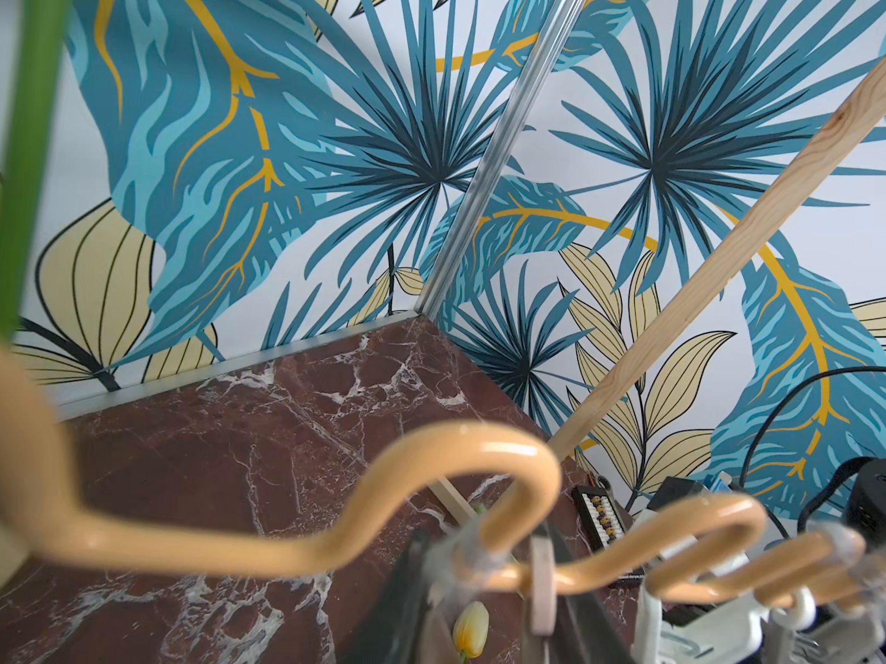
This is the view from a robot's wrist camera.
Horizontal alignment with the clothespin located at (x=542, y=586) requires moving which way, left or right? Right
